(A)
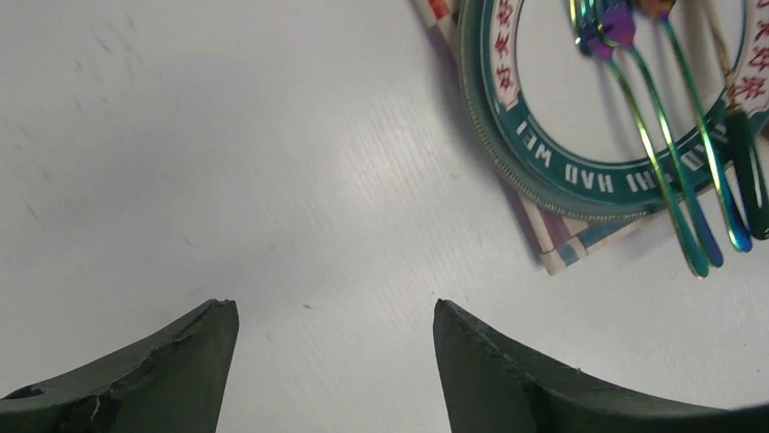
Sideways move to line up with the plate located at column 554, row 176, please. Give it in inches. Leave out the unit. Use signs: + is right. +5.3
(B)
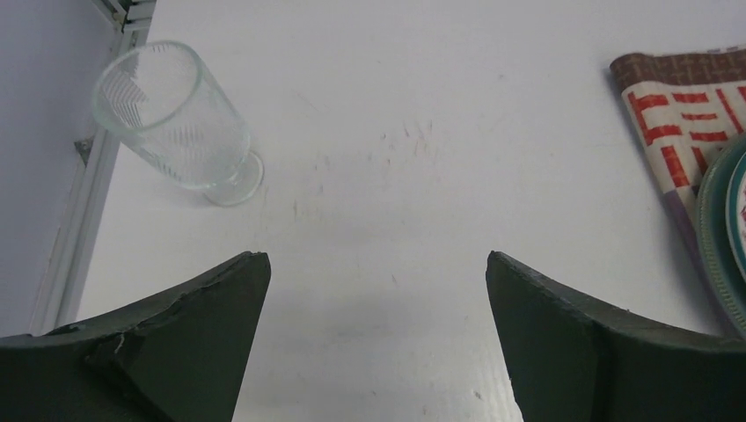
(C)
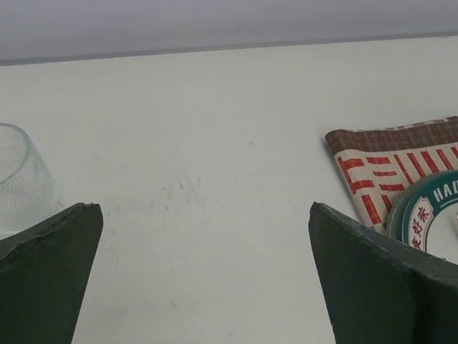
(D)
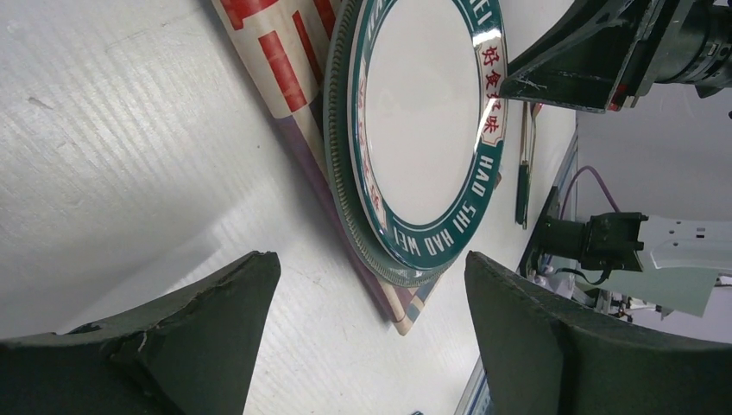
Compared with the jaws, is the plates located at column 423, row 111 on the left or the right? right
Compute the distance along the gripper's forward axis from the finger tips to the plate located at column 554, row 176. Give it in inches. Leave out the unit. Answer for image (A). 5.2
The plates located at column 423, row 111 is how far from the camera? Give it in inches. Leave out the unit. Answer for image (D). 9.6
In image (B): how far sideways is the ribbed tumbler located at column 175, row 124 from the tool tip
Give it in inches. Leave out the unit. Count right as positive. -4.4
